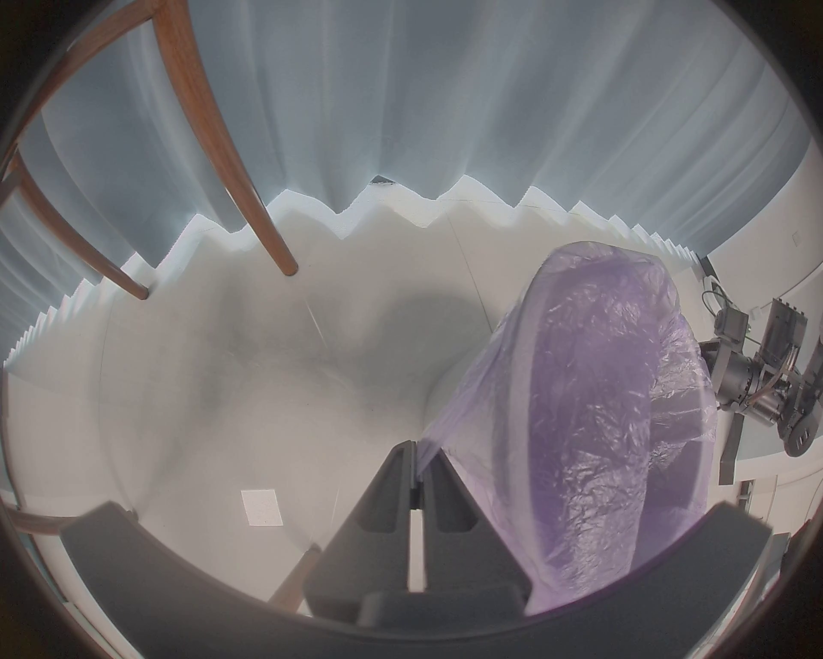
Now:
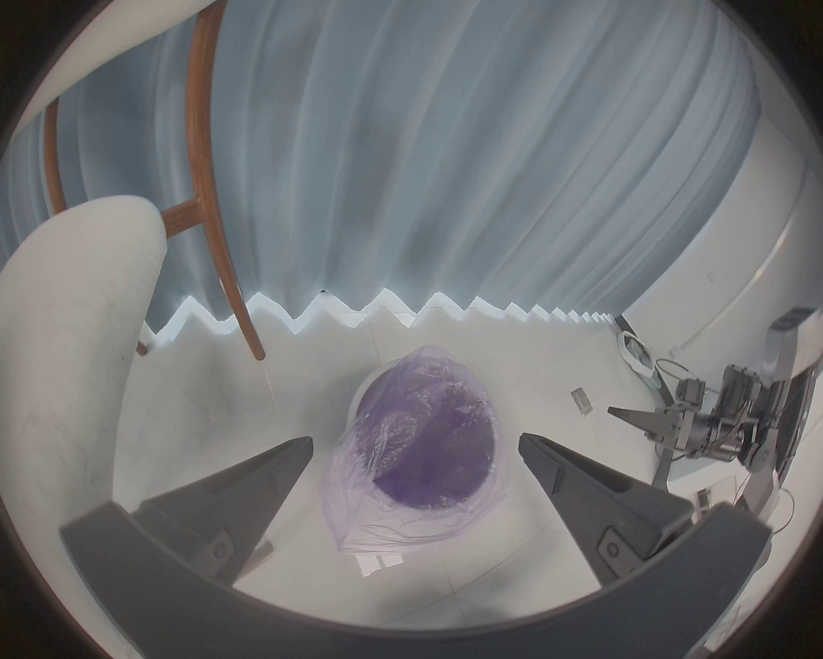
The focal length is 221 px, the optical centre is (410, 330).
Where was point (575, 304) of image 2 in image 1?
[673, 231]
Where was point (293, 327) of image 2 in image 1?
[339, 228]
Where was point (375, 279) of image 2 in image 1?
[459, 152]
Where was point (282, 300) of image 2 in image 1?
[319, 189]
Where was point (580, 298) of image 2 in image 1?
[678, 226]
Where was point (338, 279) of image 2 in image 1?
[402, 152]
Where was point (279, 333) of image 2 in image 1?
[318, 240]
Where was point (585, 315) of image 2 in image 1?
[678, 248]
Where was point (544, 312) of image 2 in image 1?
[645, 233]
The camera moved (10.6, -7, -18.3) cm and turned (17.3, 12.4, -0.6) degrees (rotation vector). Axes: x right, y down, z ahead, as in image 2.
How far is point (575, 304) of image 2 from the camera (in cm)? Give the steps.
Same point in image 1: (673, 231)
Lens distortion: too large to triangulate
Estimated depth ≈ 113.4 cm
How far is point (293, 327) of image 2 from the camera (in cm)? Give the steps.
Same point in image 1: (339, 228)
Lens distortion: too large to triangulate
Estimated depth ≈ 58.1 cm
